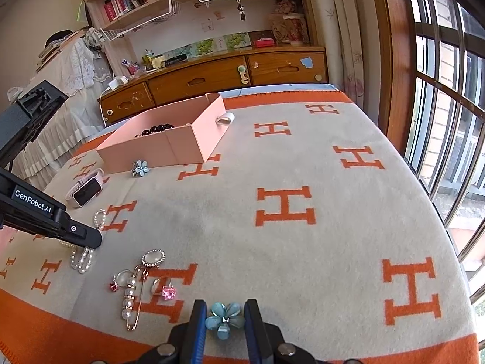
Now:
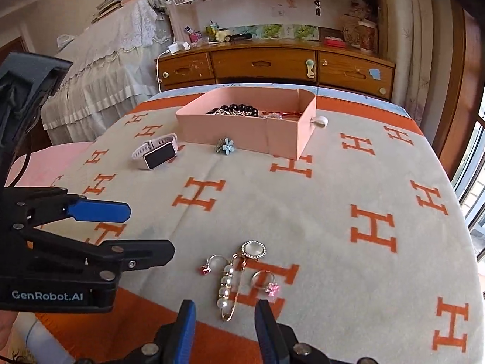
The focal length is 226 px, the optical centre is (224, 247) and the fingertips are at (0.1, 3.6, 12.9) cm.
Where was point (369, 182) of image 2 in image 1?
[282, 161]
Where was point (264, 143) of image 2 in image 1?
[171, 155]
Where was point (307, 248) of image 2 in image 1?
[206, 245]
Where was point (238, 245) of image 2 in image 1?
[141, 257]
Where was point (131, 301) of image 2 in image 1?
[64, 326]
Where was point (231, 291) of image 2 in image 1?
[135, 302]
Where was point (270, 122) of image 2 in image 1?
[169, 132]
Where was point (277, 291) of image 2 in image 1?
[174, 294]
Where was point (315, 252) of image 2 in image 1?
[214, 246]
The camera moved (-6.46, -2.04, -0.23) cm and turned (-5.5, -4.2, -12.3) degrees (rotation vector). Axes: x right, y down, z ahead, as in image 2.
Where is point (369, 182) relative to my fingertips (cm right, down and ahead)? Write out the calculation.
In image 1: (282, 161)
Lens distortion: too large to triangulate
Depth by eye ≈ 20.2 cm
Right of the camera ≈ 15.7 cm
Down from the camera ≈ -7.1 cm
From the fingertips = (right, down, depth) - fingertips = (15.7, -7.1, 20.2) - (0.1, 3.6, 12.9) = (15.6, -10.7, 7.3) cm
Between the fingers? no
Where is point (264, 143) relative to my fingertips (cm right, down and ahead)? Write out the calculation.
In image 1: (171, 155)
Lens distortion: too large to triangulate
Depth by eye ≈ 24.1 cm
Right of the camera ≈ 4.6 cm
Down from the camera ≈ -12.1 cm
From the fingertips = (right, down, depth) - fingertips = (4.6, -12.1, 24.1) - (0.1, 3.6, 12.9) = (4.5, -15.7, 11.2) cm
Between the fingers? no
